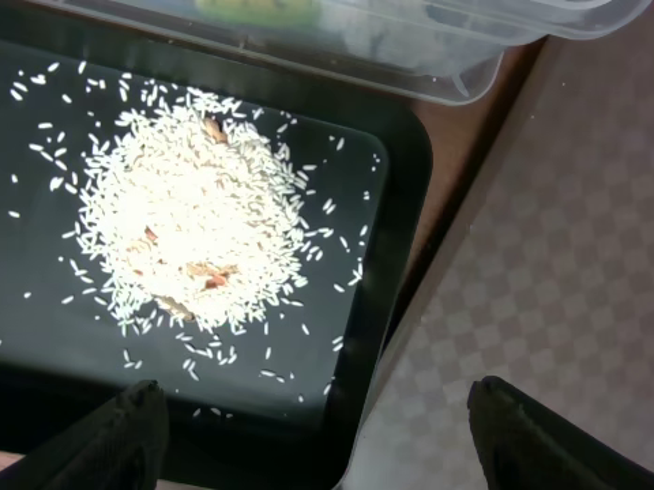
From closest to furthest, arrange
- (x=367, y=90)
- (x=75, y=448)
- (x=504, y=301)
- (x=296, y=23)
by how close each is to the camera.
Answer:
(x=75, y=448), (x=296, y=23), (x=367, y=90), (x=504, y=301)

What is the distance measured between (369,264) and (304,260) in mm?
34

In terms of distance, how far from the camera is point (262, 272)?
0.224 metres

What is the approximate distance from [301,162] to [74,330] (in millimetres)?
145

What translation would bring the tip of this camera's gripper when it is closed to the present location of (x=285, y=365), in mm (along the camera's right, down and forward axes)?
(-19, 30, 140)

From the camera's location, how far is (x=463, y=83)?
0.700 feet

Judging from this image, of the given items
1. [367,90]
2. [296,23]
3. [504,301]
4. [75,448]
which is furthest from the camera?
[504,301]

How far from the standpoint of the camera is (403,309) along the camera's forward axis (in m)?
0.235

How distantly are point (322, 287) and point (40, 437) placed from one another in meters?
0.155

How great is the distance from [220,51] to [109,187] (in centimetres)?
8.4

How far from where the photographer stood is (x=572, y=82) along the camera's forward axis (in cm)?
22.2

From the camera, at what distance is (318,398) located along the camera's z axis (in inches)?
9.42

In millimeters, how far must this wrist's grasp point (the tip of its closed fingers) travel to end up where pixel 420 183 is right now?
132

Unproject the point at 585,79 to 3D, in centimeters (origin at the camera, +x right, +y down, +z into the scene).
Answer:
(12.9, -8.2, 22.2)

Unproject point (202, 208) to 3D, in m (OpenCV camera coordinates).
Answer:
(-0.061, -0.018, 0.215)

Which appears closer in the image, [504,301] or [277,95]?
[277,95]

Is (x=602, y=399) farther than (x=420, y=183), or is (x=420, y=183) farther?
(x=602, y=399)

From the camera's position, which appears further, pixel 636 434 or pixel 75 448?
pixel 636 434

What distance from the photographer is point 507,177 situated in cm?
22.7

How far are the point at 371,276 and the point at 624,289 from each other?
0.458 ft

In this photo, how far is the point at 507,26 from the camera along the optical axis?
0.130 metres

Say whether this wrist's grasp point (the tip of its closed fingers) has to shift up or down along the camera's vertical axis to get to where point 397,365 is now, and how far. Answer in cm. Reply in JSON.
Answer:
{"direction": "down", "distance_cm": 3.1}

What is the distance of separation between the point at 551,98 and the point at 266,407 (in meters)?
0.217

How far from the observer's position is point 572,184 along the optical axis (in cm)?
23.0

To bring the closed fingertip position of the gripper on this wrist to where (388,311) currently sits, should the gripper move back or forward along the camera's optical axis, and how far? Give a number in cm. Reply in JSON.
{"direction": "forward", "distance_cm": 12.4}

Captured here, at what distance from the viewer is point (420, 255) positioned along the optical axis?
231mm

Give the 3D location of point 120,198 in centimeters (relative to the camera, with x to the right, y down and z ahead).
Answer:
(-10.1, -2.3, 21.3)
